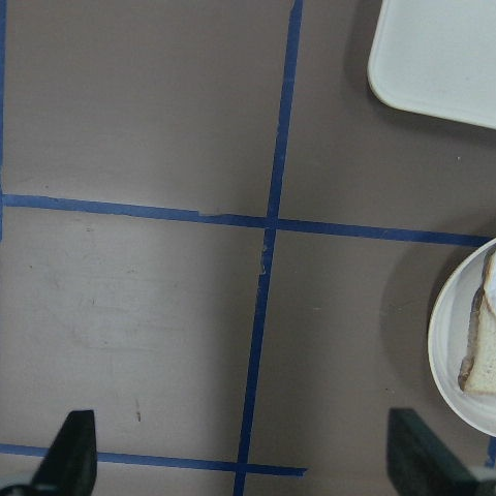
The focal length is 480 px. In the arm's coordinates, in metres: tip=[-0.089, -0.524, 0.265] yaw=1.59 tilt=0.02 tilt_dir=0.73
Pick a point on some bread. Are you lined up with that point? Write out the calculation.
Bread: pixel (494, 364)
Where the gripper would land: (212, 275)
Gap right in the image ≈ 0.249 m
Gap up in the image ≈ -0.084 m
Image right, in the arm's axes = (cos(yaw), sin(yaw)) = (cos(1.59), sin(1.59)) = (-0.019, 1.000)
Image up, in the arm's axes = (-sin(yaw), cos(yaw)) = (-1.000, -0.019)
Move = gap right × image right + gap up × image up = 0.249 × (-0.019, 1.000) + (-0.084) × (-1.000, -0.019) = (0.079, 0.251) m
Goal = tip + move = (-0.089, -0.524) + (0.079, 0.251) = (-0.010, -0.273) m
Length of the move = √(0.079² + 0.251²) = 0.263 m
Lined up (within 0.02 m)? 0.263 ≥ 0.02, so no
